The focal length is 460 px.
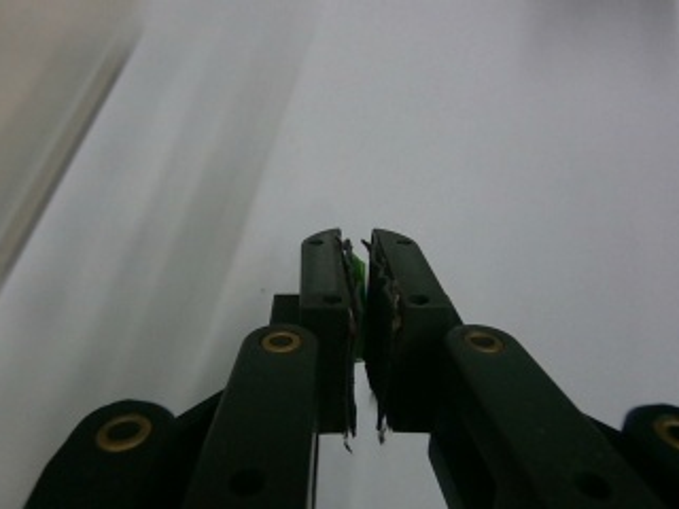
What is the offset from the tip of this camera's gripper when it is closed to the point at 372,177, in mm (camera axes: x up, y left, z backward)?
(35, -9, -53)

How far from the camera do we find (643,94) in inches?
7.82

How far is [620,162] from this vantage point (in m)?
0.184

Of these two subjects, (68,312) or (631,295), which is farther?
(631,295)

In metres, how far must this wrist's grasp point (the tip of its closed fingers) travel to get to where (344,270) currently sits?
0.016

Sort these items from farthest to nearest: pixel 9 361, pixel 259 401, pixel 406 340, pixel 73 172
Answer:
pixel 73 172, pixel 9 361, pixel 406 340, pixel 259 401

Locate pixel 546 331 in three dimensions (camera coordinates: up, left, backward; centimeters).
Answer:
(-2.5, -6.7, -15.3)

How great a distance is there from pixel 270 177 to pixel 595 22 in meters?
0.167

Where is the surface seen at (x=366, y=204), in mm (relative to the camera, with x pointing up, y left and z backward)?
(17, -9, -162)

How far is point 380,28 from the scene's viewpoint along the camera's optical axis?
196 mm

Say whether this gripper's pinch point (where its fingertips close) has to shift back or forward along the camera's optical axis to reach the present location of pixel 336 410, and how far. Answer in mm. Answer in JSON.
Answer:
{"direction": "back", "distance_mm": 31}

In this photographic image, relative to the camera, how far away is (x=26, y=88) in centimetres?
16.3

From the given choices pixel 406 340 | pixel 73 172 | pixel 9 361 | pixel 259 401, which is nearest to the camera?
pixel 259 401

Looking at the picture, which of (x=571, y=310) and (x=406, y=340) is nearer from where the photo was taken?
(x=406, y=340)

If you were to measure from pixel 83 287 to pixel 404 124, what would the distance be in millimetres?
127

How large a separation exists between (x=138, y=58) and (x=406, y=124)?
107 mm

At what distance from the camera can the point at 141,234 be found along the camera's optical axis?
0.147m

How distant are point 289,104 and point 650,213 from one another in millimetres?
140

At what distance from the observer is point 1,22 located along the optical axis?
173 mm

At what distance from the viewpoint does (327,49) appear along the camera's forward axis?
18.8 centimetres

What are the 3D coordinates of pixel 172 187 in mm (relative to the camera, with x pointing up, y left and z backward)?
(23, 57, -155)

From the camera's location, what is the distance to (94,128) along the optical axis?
160 mm

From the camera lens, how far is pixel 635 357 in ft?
0.504

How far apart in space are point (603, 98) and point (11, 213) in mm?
228

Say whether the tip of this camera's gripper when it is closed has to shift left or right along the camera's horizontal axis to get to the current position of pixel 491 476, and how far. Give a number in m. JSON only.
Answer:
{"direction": "right", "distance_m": 0.017}

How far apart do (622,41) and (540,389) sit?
0.681 ft
